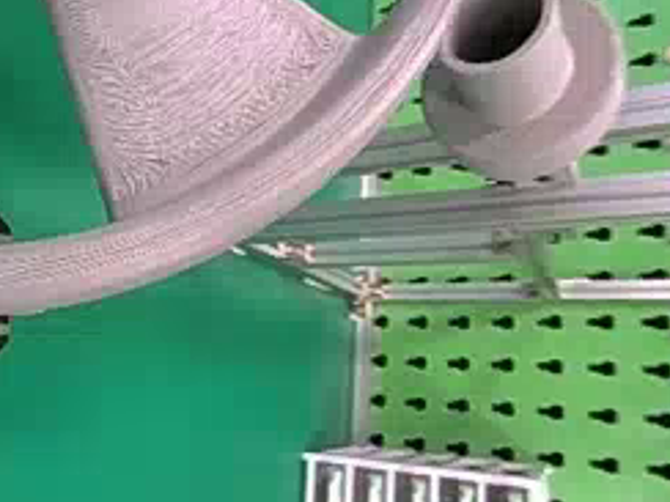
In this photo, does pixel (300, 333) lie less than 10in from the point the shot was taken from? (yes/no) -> No.
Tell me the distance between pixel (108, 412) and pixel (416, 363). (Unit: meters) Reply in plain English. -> Straight-line distance, pixel (108, 412) to pixel (416, 363): 0.478m.
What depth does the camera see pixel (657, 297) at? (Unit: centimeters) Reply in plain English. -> From the lens, pixel (657, 297) is about 65.4cm away.
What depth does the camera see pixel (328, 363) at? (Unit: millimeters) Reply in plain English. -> The distance from the camera to pixel (328, 363) is 694mm.
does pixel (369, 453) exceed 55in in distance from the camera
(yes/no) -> No.
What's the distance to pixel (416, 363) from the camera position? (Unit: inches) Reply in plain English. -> Pixel (416, 363) is at a depth of 30.4in.
